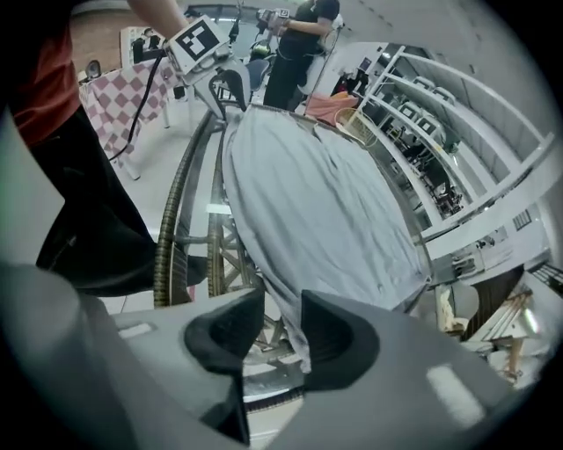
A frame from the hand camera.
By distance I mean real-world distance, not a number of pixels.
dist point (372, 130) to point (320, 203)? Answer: 80 in
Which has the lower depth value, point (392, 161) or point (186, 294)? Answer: Point (186, 294)
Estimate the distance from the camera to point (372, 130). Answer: 53 in
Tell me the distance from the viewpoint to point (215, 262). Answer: 5 in
